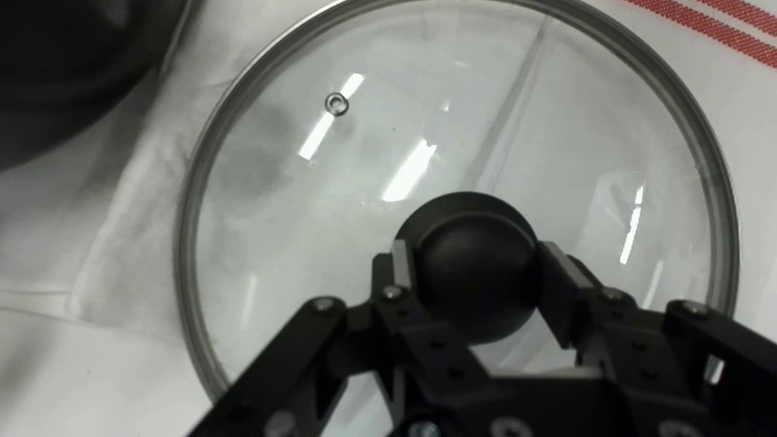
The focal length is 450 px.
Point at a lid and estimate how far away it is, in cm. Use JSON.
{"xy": [414, 101], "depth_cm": 21.3}
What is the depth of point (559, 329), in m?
0.146
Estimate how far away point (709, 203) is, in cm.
18.6
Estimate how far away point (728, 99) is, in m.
0.230
